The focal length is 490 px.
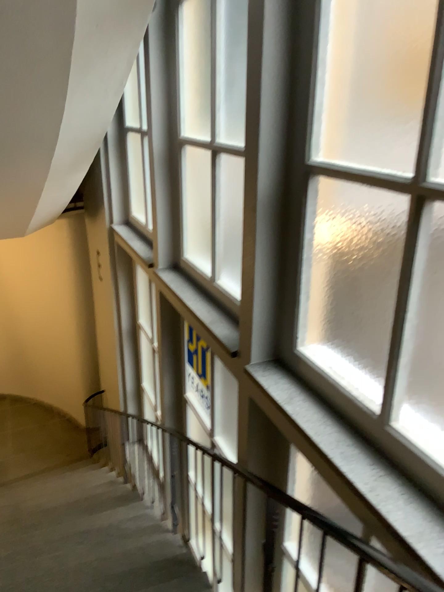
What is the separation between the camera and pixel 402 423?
1.85 m

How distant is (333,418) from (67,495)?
3802 millimetres

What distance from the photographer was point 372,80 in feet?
6.49

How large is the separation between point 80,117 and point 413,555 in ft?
9.42

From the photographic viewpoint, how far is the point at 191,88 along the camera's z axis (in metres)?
3.49

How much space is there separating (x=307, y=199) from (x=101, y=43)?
1.32m

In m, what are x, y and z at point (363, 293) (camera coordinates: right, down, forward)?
(0.53, 0.02, 1.84)

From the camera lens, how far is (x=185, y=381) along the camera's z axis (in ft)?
13.2

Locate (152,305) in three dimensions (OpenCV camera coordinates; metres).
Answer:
(-0.59, 0.14, 4.24)

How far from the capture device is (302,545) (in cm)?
253

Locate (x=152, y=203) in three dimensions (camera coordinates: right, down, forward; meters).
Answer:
(-0.53, -0.67, 3.80)

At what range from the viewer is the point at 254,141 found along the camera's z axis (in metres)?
2.09

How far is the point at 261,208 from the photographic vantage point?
218 cm

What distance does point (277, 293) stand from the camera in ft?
7.70

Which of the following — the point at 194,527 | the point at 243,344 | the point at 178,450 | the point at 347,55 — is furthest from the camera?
the point at 178,450

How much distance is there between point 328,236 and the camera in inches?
86.0

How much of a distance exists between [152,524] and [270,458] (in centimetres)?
176

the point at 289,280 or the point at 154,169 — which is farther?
the point at 154,169

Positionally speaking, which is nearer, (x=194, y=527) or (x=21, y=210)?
(x=194, y=527)

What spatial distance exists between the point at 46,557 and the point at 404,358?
315 cm

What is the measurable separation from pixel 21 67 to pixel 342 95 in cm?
154

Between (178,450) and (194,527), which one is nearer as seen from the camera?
(194,527)

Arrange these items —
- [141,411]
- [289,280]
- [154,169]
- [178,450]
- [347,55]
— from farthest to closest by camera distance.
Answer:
[141,411] → [178,450] → [154,169] → [289,280] → [347,55]
